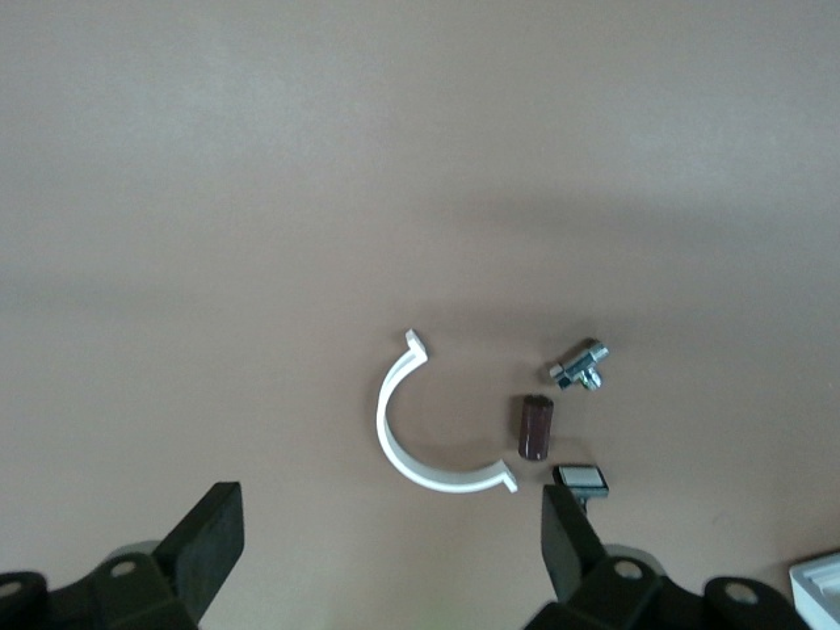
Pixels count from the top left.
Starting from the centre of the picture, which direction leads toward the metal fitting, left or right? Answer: Right
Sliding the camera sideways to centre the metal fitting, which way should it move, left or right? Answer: Right
